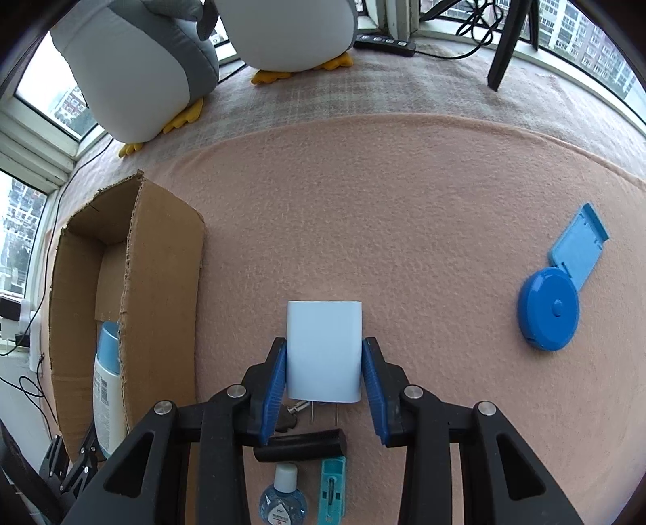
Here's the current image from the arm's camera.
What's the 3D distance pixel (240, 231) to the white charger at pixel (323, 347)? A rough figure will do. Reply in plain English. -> From pixel (240, 231) to the white charger at pixel (323, 347) it is 10 cm.
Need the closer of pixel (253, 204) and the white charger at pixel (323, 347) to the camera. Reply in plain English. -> For pixel (253, 204) versus the white charger at pixel (323, 347), closer to the camera is the white charger at pixel (323, 347).
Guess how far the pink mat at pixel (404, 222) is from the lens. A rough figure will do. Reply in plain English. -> The pink mat at pixel (404, 222) appears at a camera distance of 14 cm.
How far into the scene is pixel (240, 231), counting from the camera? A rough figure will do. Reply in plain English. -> Pixel (240, 231) appears at a camera distance of 16 cm.
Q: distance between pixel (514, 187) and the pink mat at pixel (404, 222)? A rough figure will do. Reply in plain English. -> A string stretched from pixel (514, 187) to the pink mat at pixel (404, 222) would measure 9 cm.
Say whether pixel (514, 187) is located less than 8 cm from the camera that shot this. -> no
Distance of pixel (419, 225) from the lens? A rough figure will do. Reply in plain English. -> By my estimate, pixel (419, 225) is 14 cm from the camera.
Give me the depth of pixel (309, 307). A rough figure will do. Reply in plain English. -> The depth of pixel (309, 307) is 11 cm.
